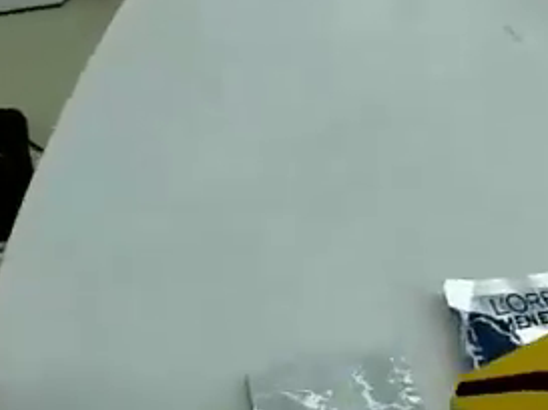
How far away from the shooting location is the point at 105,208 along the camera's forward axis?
0.191 m

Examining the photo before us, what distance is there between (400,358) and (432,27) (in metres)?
0.359

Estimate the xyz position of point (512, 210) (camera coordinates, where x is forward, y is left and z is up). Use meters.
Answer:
(0.221, -0.140, -0.001)

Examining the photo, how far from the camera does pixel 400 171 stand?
22.9 centimetres

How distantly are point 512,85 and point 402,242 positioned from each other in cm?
24.3

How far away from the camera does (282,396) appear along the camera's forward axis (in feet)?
0.466

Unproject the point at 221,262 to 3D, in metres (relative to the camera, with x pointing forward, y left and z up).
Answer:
(0.178, 0.022, -0.024)

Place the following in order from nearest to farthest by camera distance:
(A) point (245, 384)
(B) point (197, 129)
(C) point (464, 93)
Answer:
1. (A) point (245, 384)
2. (B) point (197, 129)
3. (C) point (464, 93)

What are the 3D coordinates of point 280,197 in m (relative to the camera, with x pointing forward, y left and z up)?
(0.206, -0.003, 0.003)

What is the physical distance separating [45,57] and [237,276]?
1968mm

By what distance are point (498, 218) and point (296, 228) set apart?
0.119m

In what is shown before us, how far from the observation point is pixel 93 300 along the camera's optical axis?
0.159m

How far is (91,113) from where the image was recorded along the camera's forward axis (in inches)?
9.38

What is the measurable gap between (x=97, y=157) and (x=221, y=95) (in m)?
0.088

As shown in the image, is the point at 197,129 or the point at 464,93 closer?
the point at 197,129

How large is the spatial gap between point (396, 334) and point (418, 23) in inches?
13.58

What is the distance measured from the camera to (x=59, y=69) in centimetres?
160.7

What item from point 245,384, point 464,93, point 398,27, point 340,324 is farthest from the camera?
point 398,27

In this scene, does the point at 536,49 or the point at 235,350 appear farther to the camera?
the point at 536,49

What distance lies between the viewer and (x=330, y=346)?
15.7 cm

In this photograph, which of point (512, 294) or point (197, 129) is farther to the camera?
point (197, 129)

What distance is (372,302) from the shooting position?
0.565 feet

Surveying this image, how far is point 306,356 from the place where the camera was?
6.03 inches
